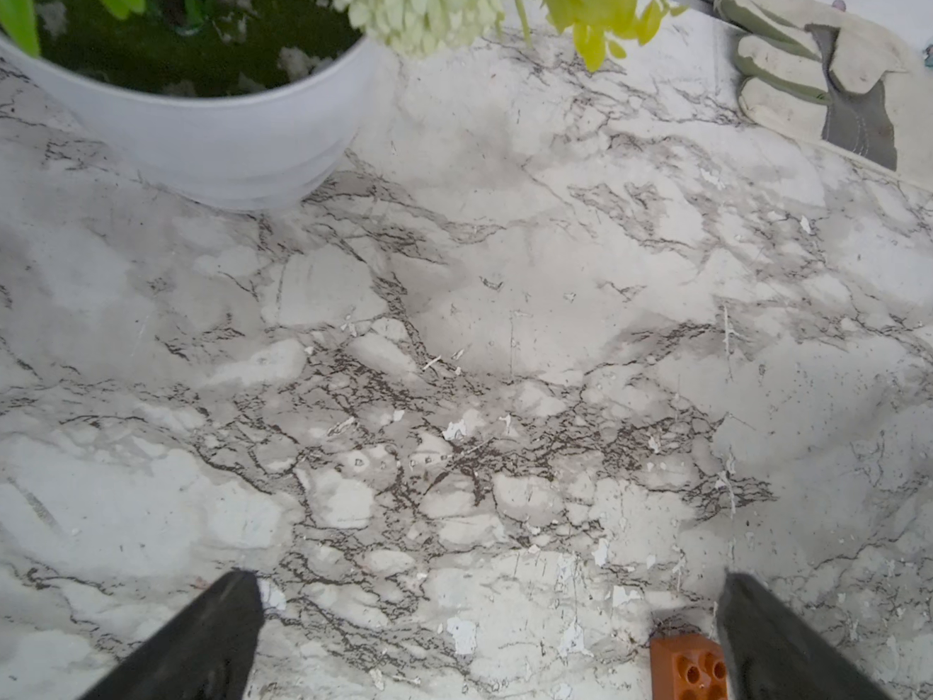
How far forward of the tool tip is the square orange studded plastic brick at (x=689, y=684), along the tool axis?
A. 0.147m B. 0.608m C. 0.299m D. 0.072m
D.

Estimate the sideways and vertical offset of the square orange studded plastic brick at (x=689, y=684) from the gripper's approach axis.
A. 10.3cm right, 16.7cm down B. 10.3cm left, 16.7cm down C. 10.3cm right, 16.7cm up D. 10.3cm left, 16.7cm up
A.

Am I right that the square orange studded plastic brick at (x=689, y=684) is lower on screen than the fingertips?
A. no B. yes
B.

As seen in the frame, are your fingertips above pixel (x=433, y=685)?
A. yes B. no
A.

